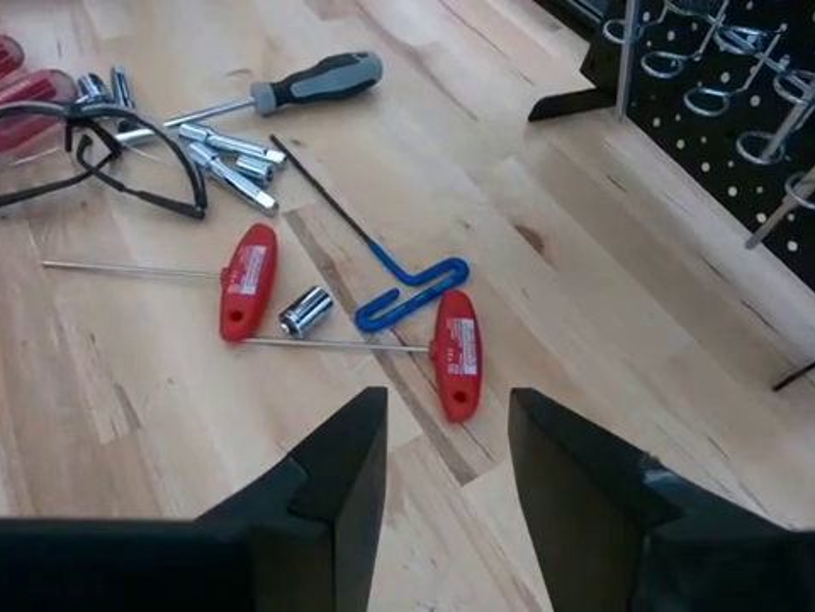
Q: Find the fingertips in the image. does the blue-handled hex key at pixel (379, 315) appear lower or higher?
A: higher
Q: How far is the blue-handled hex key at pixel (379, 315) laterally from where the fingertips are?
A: left 2.1 centimeters
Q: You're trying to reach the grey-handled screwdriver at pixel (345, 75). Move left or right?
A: left
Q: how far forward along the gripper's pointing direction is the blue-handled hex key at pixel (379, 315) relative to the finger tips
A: approximately 18.9 centimeters
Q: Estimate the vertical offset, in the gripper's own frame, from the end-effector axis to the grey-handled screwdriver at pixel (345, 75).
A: up 7.5 centimeters
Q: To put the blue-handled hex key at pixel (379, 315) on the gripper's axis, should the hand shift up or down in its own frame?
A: down
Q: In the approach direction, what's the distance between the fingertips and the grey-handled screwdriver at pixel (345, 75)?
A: approximately 33.8 centimeters
